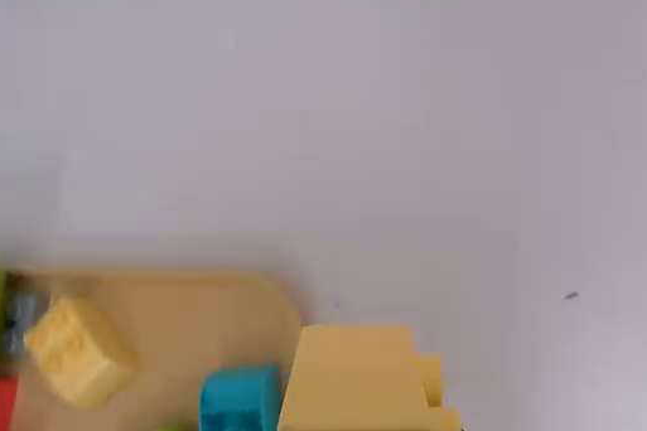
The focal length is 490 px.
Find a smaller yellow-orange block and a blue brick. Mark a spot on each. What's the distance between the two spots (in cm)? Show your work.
Smaller yellow-orange block: at (80, 353), depth ≈ 23.7 cm
Blue brick: at (240, 397), depth ≈ 21.6 cm
Offset across the image ≈ 8.5 cm
Depth offset = 23.7 - 21.6 = 2.1 cm
Straight-line distance = √(offset across the image² + depth offset²) = √(8.5² + 2.1²) = 8.8 cm
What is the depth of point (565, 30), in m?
0.223
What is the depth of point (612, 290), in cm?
20.9
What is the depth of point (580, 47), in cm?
22.0
